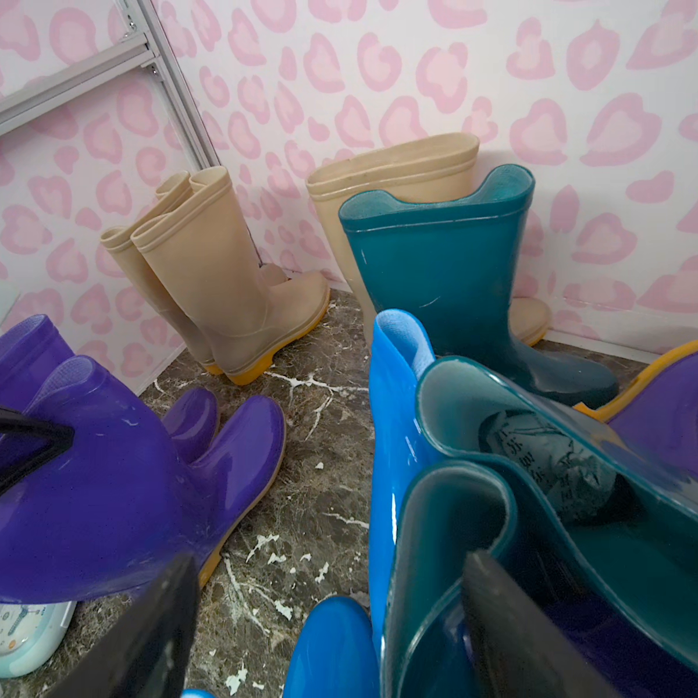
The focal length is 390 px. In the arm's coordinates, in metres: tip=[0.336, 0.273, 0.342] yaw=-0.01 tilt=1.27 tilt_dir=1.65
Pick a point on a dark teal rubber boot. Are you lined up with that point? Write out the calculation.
Dark teal rubber boot: at (437, 574)
Going straight down, the gripper lands at: (378, 638)
Error right in the picture ≈ 0.024 m
Error up in the picture ≈ 0.015 m
Picture right, in the arm's axes = (cos(yaw), sin(yaw)) = (cos(-0.01), sin(-0.01)) = (1.000, -0.010)
Picture up, in the arm's axes = (-sin(yaw), cos(yaw)) = (0.010, 1.000)
Move = error right * picture right + error up * picture up = 0.024 * (1.000, -0.010) + 0.015 * (0.010, 1.000) = (0.024, 0.015) m
Goal = tip + move = (0.336, 0.273) + (0.024, 0.015) = (0.360, 0.288) m
Length of the move = sqrt(0.024^2 + 0.015^2) = 0.028 m
Lined up (within 0.02 m)? 0.028 >= 0.02, so no
